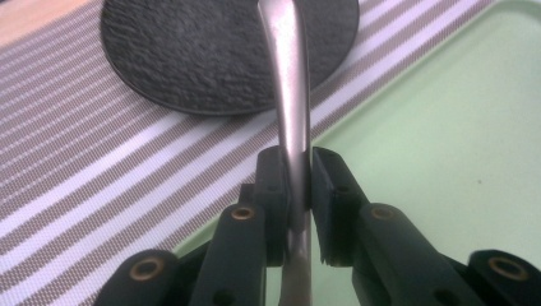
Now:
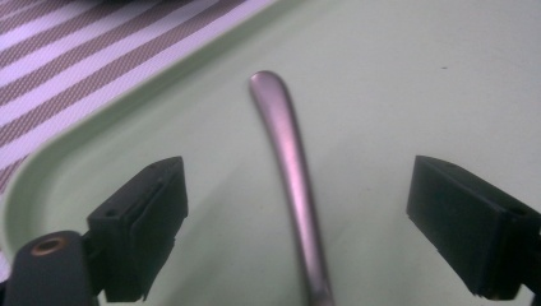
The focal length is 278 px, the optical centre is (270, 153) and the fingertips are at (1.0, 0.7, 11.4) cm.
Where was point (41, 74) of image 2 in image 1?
[162, 173]
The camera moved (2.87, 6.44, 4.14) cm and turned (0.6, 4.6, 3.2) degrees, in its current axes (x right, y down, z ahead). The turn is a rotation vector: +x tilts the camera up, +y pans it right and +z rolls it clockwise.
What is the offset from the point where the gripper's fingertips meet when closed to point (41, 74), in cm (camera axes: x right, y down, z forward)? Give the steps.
Same point in image 1: (162, 173)
Lens distortion: small
Corrected for the turn = (162, 173) rotated by (-0.6, -4.6, -3.2) degrees = (137, 184)
Parallax in y = 184 − 74 = 110 px
Pixels from centre = 184 − 153 = 31 px
Depth = (focal length × move down − pixels from centre × move ahead) ÷ parallax = (278 × 6.44 − 31 × 4.14) ÷ 110 = (1790.32 − 128.34) ÷ 110 = 1661.98 ÷ 110 = 15.1 cm
Right of the camera ≈ -12.6 cm
Down from the camera ≈ -4.3 cm
Offset = (right, down, depth) − fingertips = (-12.6, -4.3, 15.1) − (1.0, 0.7, 11.4) = (-13.6, -5.0, 3.7) cm
Between the fingers? no
